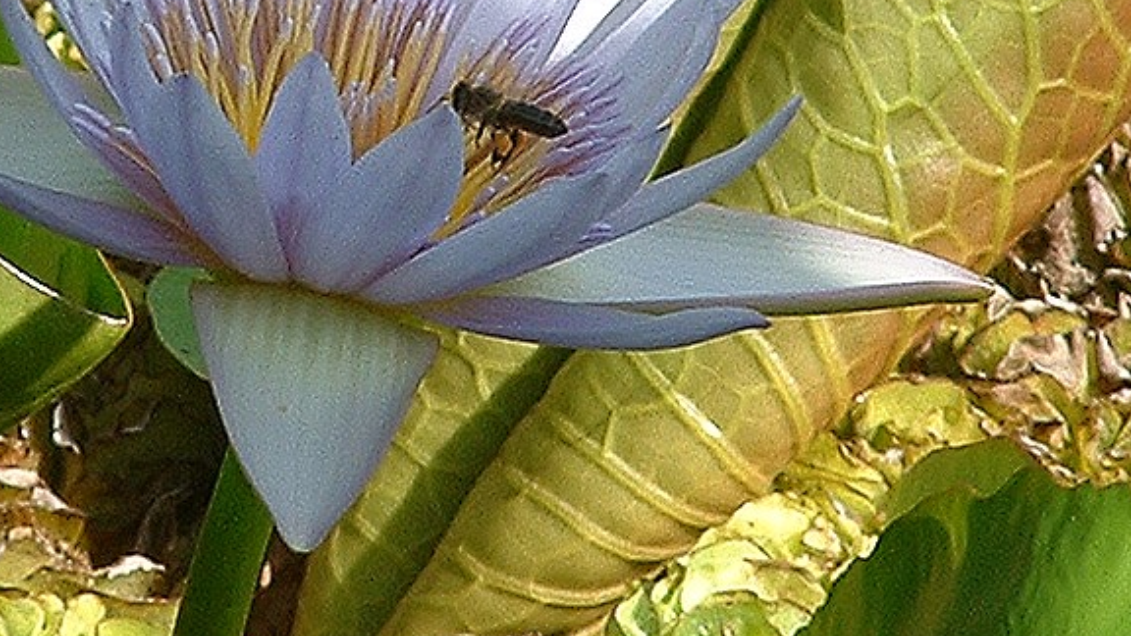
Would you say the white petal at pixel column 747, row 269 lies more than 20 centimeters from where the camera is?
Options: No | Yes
Yes
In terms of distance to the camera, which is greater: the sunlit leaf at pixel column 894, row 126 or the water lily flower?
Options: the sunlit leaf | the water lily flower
the sunlit leaf
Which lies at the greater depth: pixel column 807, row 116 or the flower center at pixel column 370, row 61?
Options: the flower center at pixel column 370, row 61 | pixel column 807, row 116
pixel column 807, row 116
